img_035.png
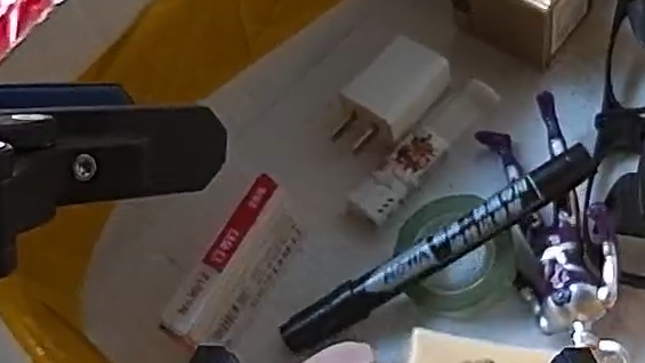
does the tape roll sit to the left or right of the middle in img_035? Right.
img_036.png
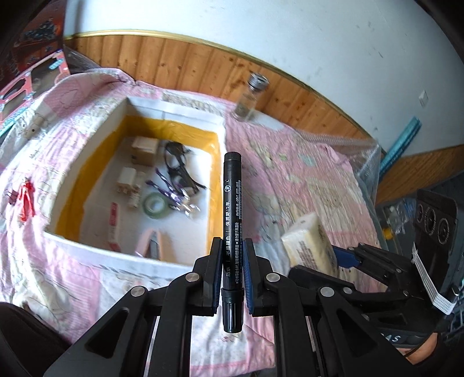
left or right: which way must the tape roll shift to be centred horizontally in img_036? Right.
